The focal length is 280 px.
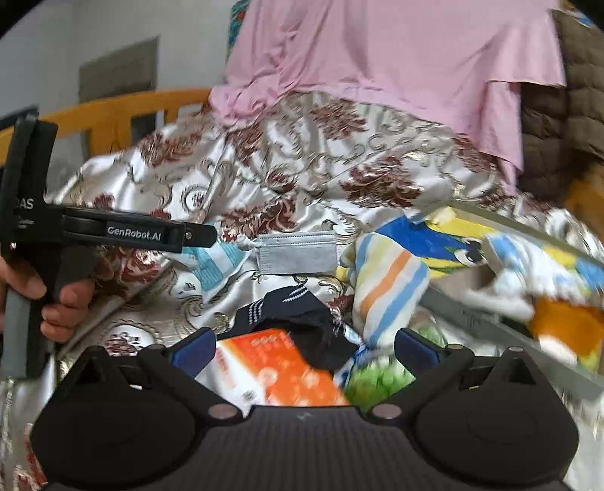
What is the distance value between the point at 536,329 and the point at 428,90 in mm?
901

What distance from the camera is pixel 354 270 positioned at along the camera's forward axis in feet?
0.999

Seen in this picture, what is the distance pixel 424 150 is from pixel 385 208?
0.190 m

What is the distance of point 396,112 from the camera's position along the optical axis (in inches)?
25.15

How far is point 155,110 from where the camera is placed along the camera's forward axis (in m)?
0.567

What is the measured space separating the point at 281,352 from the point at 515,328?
22.4 centimetres

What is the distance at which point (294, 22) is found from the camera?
800 millimetres

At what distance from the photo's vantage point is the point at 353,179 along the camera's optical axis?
509 mm

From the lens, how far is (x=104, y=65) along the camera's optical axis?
1.097 metres

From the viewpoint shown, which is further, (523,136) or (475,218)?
(523,136)

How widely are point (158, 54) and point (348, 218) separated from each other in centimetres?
146.9

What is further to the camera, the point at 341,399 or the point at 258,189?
the point at 258,189

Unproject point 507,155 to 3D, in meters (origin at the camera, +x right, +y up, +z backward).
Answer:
(0.522, 0.278, -0.548)

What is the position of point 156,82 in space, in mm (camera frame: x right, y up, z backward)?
(-814, 983, -1131)

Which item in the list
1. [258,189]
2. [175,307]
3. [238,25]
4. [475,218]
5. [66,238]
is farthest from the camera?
[238,25]

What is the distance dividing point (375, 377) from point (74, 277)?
0.743ft

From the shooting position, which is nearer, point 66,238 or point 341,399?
point 66,238

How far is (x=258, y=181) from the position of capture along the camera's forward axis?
1.702 feet

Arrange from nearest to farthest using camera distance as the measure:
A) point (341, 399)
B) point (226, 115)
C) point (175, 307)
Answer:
point (341, 399) → point (175, 307) → point (226, 115)

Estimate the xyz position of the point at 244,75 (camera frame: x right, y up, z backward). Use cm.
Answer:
(-24.8, 75.0, -92.5)

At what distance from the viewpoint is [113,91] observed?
3.876 feet

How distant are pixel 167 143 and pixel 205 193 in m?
0.226

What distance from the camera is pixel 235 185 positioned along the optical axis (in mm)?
485
